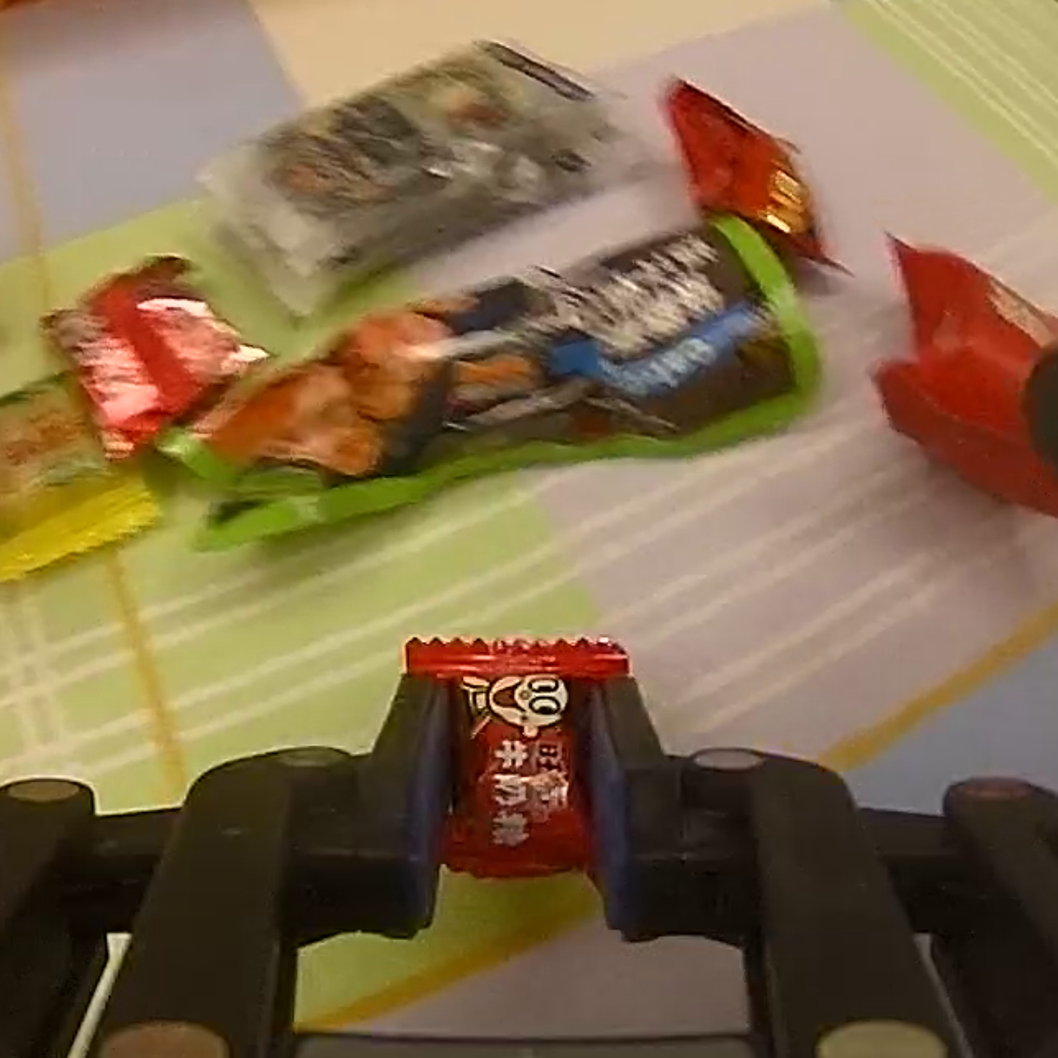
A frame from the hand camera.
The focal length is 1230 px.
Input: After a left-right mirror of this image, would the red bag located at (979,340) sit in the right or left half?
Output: Left
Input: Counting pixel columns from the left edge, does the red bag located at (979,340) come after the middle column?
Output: Yes
